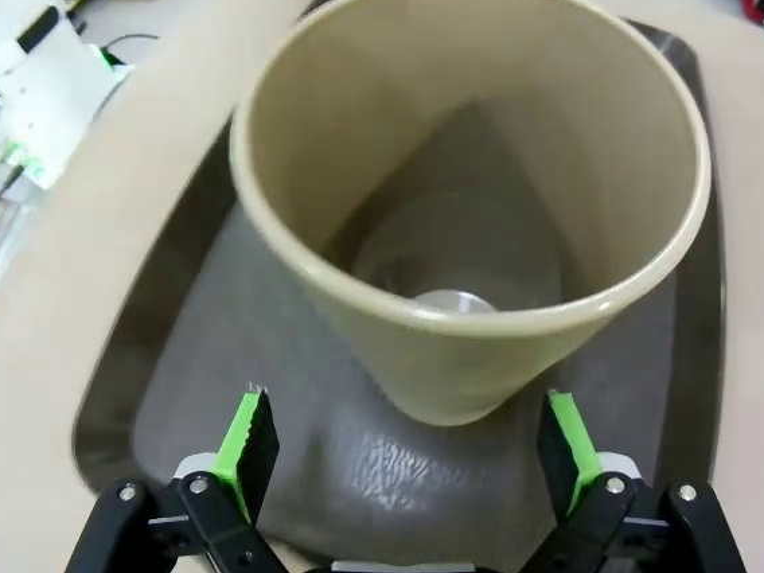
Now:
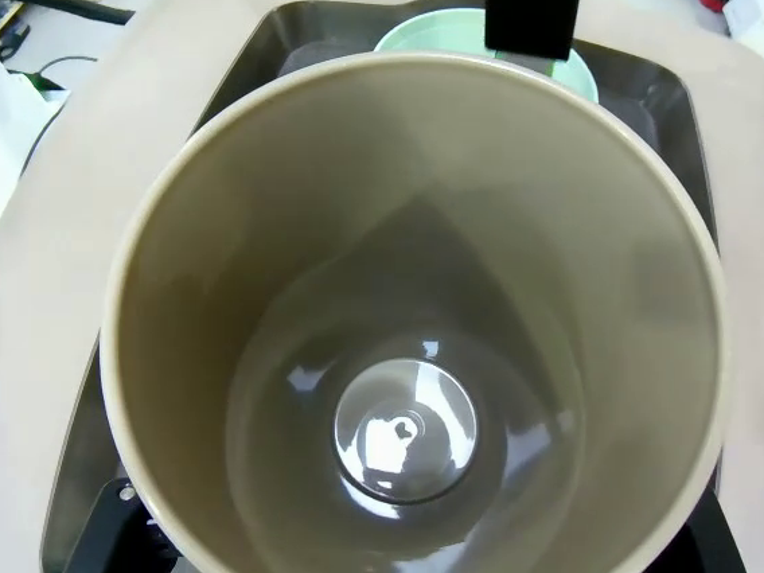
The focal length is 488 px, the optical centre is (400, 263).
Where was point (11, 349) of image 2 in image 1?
[71, 259]
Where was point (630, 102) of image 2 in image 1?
hidden
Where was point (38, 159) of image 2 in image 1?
[108, 111]
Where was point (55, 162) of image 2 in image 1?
[126, 107]
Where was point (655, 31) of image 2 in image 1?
[676, 11]
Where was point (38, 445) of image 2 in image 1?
[86, 340]
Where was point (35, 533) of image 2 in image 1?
[69, 422]
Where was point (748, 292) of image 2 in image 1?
[759, 232]
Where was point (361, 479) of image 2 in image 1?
hidden
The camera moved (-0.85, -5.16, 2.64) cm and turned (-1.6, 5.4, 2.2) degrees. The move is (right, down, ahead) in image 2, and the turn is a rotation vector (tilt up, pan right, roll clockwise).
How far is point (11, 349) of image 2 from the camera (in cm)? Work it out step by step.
Same point in image 1: (71, 259)
Lens distortion: too large to triangulate
Estimated depth ≈ 22.0 cm
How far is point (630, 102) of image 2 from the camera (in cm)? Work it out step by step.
Same point in image 1: hidden, so can't triangulate
Estimated depth ≈ 29.5 cm
